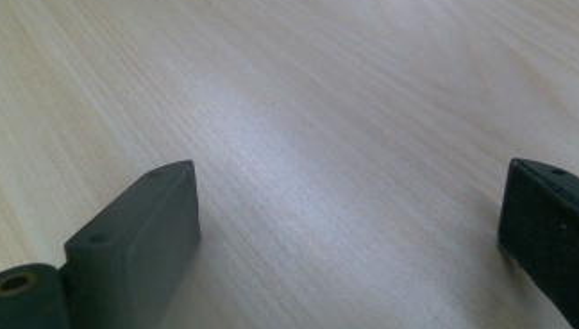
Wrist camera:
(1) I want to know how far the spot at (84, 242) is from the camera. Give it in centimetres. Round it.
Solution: It's 6 centimetres away.
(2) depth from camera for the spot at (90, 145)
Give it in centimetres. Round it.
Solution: 12 centimetres or so.
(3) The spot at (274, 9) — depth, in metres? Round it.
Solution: It's 0.15 metres away.
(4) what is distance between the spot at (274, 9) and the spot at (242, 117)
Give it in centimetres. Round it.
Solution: 5 centimetres or so.
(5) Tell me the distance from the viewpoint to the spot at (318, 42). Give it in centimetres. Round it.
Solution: Roughly 14 centimetres.
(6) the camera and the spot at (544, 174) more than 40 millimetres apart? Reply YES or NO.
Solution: YES
